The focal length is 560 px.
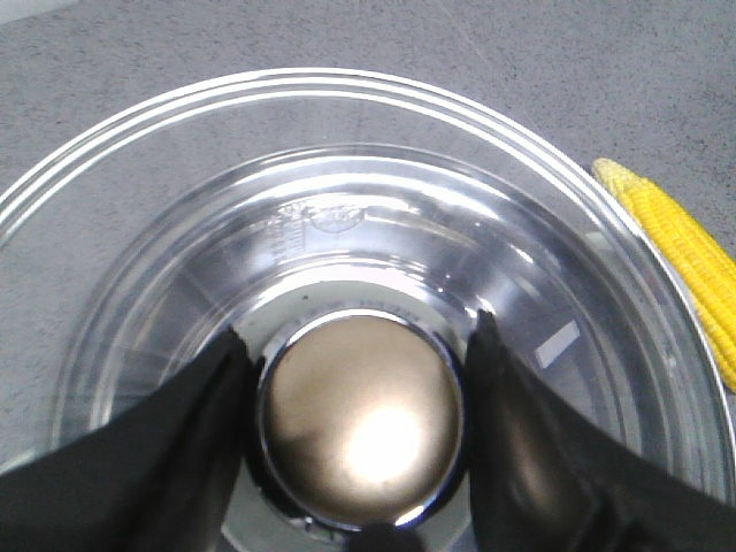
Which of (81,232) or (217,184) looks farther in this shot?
(81,232)

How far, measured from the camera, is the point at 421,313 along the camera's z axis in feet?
0.389

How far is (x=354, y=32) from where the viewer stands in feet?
1.590

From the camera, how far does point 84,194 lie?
39.5 centimetres

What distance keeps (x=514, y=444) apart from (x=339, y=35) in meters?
0.447

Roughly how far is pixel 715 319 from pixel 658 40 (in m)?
0.285

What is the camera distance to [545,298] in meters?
0.181

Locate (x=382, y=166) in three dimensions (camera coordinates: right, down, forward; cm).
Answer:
(0.4, -2.7, 17.9)

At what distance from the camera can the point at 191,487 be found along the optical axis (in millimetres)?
85

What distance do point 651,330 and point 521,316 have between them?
3.7 centimetres

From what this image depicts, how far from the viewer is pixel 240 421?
0.354 feet

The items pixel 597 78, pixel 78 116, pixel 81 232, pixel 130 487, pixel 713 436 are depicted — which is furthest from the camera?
pixel 597 78

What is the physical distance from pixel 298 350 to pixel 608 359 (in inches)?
4.32

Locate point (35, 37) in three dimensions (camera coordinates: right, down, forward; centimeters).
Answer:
(-26.5, -16.9, 45.1)

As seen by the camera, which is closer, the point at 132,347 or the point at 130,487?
the point at 130,487

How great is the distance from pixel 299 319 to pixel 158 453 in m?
0.045

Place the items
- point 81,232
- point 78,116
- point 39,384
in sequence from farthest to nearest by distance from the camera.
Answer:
point 78,116 > point 81,232 > point 39,384

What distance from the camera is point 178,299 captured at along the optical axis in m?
0.181

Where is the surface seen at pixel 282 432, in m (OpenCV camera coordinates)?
(-0.016, 0.033, 0.104)

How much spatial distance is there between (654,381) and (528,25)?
419 millimetres

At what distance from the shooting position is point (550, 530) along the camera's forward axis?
7.8cm

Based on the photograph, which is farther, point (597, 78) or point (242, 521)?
point (597, 78)

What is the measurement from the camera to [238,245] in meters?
0.183
